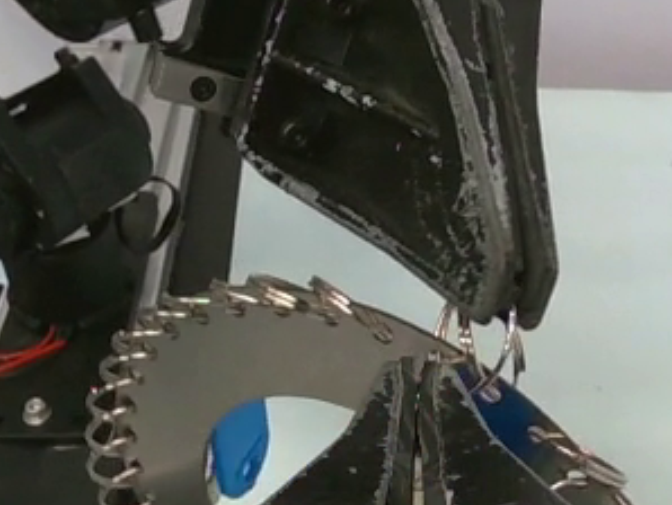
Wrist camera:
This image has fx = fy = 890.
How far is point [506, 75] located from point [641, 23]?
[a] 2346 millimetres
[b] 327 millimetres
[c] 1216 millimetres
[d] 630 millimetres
d

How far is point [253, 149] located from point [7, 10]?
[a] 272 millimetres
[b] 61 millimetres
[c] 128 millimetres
a

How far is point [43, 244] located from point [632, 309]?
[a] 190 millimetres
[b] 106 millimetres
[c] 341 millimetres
c

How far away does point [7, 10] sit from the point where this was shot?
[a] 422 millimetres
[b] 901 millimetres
a

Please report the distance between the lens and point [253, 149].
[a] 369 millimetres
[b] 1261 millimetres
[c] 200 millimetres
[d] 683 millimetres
c

